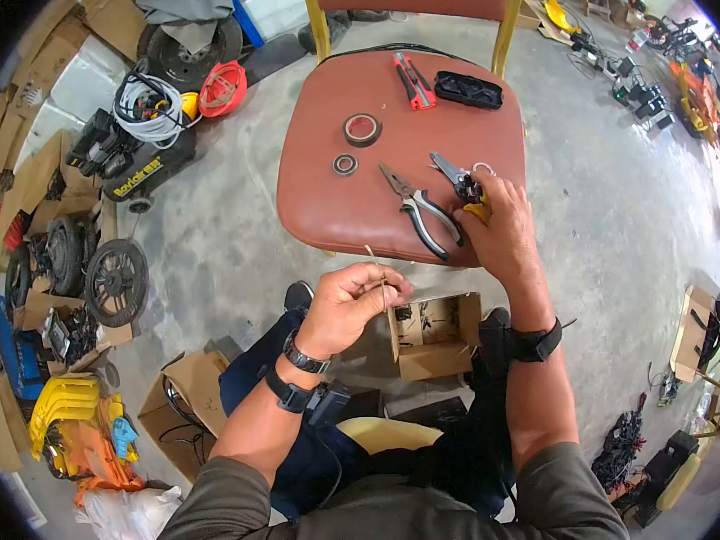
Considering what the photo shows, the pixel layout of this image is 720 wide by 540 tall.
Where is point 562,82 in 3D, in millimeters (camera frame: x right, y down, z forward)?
(832, -793, 713)

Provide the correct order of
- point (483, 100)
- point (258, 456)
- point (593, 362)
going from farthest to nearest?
point (593, 362) > point (483, 100) > point (258, 456)

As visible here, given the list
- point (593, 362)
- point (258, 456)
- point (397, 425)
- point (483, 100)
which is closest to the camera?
point (258, 456)

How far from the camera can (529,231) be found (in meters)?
0.272

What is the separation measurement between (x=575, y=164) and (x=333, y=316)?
1035mm

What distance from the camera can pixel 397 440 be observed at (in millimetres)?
514

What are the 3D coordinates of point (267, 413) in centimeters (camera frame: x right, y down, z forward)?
(-11.3, 17.2, 28.8)

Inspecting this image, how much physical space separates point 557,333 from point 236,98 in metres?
1.196

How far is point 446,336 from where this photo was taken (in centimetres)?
77.3

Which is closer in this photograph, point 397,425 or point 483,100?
point 483,100

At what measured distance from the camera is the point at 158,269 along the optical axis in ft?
3.071

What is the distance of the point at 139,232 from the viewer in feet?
3.202

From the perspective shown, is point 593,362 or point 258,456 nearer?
point 258,456

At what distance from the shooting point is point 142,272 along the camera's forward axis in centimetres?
93.3

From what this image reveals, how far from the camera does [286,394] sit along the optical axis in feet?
0.952

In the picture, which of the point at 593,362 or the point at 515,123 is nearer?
the point at 515,123

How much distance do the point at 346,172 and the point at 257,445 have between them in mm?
380

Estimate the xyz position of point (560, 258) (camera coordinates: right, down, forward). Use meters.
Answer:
(0.661, -0.042, 0.738)

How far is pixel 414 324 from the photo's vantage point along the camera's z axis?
0.789m

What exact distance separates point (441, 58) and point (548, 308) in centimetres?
49.7

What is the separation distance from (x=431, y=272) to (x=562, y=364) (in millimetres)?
566

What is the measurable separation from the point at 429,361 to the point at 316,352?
1.524 ft

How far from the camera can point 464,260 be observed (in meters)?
0.340
